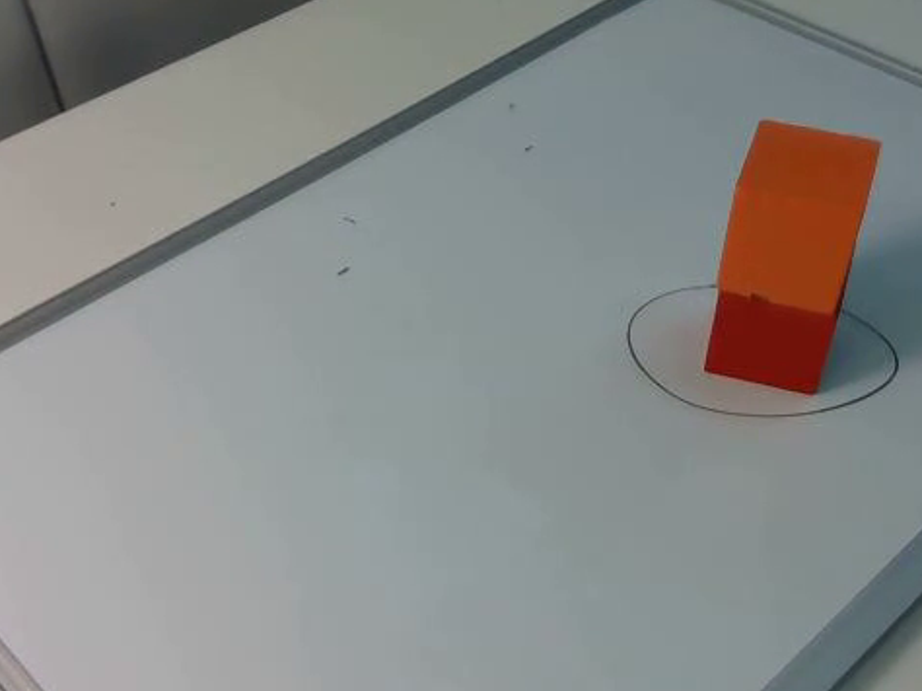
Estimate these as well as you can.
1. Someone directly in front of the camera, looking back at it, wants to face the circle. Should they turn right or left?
Left.
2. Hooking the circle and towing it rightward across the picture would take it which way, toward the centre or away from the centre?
Away from the centre.
